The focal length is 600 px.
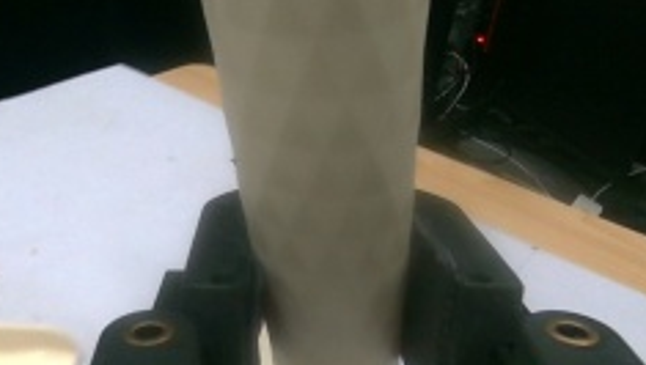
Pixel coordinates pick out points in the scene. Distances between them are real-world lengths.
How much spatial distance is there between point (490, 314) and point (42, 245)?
0.984 ft

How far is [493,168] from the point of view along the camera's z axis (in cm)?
186.3

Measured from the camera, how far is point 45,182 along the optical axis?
371mm

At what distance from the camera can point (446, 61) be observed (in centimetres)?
184.8

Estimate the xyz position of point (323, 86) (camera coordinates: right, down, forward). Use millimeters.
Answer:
(0, -10, 65)

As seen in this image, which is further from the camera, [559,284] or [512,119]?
[512,119]

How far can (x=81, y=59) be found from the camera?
3.945 feet

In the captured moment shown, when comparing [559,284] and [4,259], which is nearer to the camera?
[4,259]

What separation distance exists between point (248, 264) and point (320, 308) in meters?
0.012

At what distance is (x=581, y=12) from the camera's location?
1659 mm

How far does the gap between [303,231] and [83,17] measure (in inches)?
48.94

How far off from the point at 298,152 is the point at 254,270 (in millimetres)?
21

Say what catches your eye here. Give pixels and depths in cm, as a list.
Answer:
- cream brush handle (320, 168): 7.1 cm

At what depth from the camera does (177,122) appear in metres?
0.461

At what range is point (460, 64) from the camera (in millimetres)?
1866

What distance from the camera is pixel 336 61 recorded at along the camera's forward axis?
0.063 meters

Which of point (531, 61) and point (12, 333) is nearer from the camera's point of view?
point (12, 333)

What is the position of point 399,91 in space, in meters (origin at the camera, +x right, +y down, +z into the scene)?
(0.008, -0.010, 0.069)
